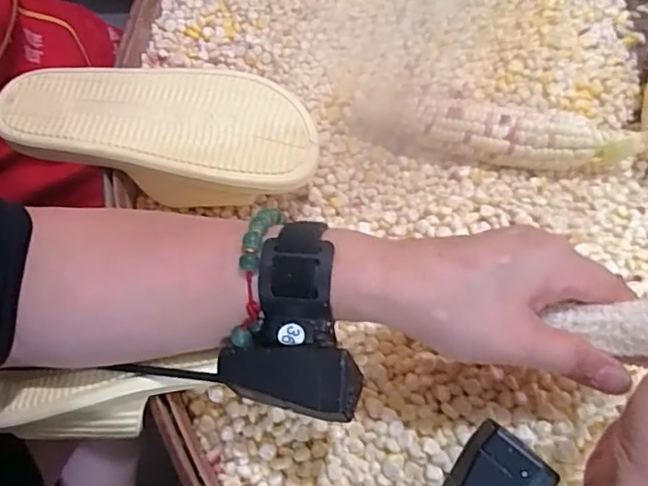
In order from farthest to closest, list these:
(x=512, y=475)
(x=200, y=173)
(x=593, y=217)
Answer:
(x=593, y=217) > (x=200, y=173) > (x=512, y=475)

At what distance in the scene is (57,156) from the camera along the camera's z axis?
41.1 centimetres

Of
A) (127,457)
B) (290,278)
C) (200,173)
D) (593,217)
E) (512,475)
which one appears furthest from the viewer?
(127,457)

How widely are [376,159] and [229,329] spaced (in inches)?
9.28

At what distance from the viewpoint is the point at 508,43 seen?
54.7 centimetres

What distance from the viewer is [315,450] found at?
0.351m

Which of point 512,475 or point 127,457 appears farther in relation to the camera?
point 127,457

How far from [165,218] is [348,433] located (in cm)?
17.0

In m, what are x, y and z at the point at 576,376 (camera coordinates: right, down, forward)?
(0.119, 0.064, 0.290)

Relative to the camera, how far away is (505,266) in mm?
276

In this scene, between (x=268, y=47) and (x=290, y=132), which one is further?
(x=268, y=47)

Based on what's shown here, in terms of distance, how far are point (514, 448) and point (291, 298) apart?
0.116 meters

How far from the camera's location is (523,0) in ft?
1.929

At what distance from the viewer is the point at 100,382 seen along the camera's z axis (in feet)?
1.075

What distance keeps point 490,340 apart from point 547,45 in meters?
0.373

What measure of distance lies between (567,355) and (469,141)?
232 mm

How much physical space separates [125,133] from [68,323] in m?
0.170

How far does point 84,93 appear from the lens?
435 millimetres

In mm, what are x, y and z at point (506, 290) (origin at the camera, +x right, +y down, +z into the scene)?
(81, 22, 272)

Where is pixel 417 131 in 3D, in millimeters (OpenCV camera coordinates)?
(72, -88, 472)

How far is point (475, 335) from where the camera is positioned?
0.902ft

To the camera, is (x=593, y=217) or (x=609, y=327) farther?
(x=593, y=217)

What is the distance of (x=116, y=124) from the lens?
416 millimetres
